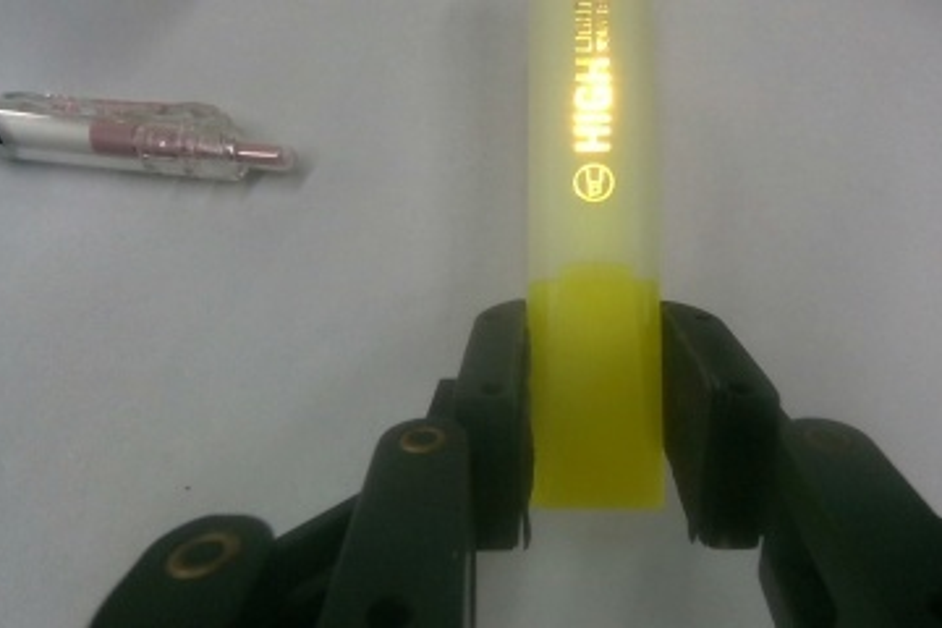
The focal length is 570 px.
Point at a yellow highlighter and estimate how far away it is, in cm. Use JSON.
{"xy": [590, 126], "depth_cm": 9.0}
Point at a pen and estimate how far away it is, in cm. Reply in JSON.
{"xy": [166, 137], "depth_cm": 11.7}
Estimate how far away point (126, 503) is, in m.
0.11
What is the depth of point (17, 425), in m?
0.11
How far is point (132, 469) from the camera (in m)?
0.11
